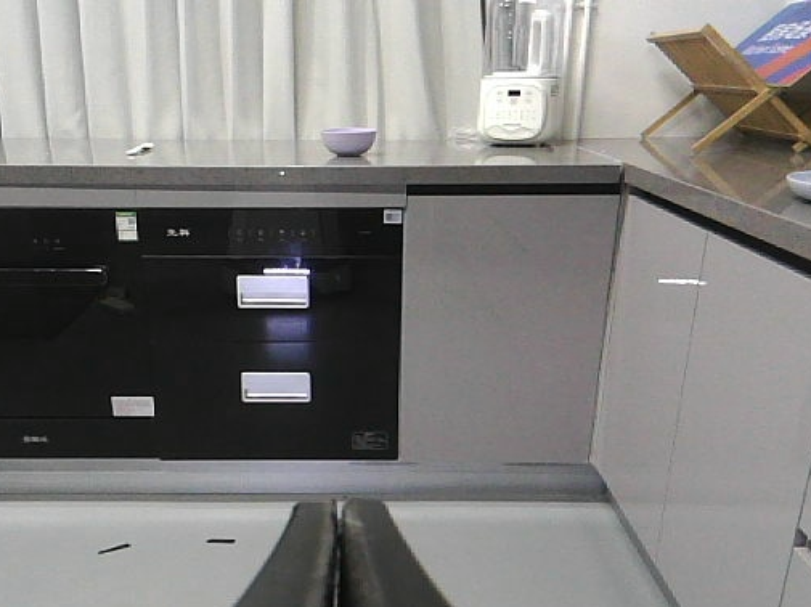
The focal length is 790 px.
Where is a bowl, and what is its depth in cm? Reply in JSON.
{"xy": [349, 138], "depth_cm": 179.5}
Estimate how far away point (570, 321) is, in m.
1.798
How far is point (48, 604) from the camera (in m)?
1.604
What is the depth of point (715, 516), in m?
1.265
